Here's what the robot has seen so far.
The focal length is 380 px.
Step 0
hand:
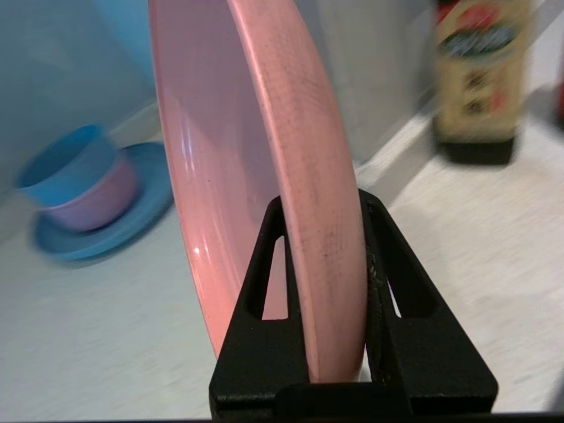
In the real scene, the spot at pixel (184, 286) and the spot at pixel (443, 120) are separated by 28.6 cm, point to point.
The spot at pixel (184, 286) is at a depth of 38.0 cm.
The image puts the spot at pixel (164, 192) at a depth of 47.5 cm.
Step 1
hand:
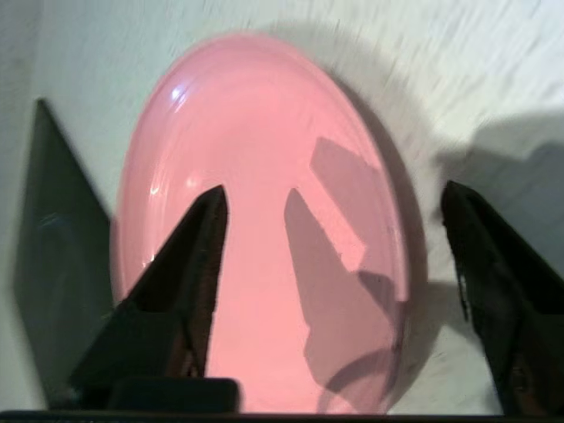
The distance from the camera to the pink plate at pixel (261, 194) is 19.7 cm.
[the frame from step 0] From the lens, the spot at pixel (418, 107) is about 35.9 cm away.
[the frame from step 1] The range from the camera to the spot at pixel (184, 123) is 23.6 cm.
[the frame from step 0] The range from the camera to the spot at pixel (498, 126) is 30.7 cm.
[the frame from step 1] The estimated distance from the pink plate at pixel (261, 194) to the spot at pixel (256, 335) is 7.5 cm.
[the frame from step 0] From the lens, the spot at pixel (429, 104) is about 35.8 cm away.
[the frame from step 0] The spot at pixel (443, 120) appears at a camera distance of 32.7 cm.
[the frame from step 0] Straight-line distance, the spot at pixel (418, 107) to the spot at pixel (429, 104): 1.1 cm.
